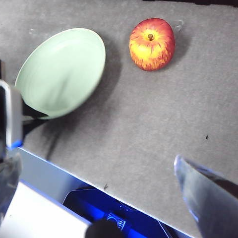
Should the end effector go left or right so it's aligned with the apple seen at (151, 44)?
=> Right.
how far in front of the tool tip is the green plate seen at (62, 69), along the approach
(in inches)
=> 13.4 inches.
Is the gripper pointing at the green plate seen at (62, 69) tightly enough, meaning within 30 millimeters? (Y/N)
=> N.
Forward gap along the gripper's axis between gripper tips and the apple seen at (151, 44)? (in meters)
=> 0.221 meters.
